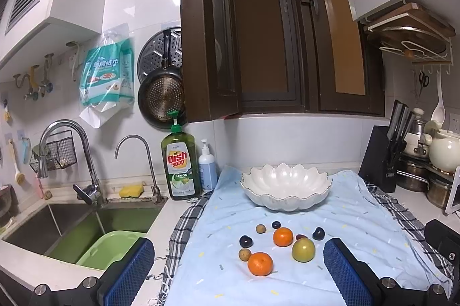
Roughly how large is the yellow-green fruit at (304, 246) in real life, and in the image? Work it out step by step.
Actual size ~ 5.2 cm
Opposite edges: (299, 262), (308, 237)
Size in pixels = sqrt((308 - 299)**2 + (262 - 237)**2) = 27 px
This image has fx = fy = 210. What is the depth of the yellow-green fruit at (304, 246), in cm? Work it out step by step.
Distance = focal length * actual size / size in pixels = 210 * 5.2 / 27 = 40.4 cm
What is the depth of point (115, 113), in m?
0.642
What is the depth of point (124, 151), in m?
0.743
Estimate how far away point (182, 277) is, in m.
0.354
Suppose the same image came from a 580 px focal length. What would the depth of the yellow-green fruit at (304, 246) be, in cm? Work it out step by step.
Distance = focal length * actual size / size in pixels = 580 * 5.2 / 27 = 111.7 cm
